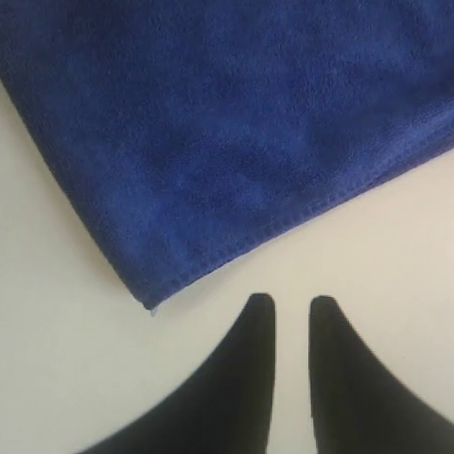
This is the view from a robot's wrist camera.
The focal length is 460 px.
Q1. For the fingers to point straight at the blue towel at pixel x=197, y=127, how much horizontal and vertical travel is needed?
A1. Left by 1.6 inches, up by 1.3 inches.

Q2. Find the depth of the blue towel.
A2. Around 8.2 inches.

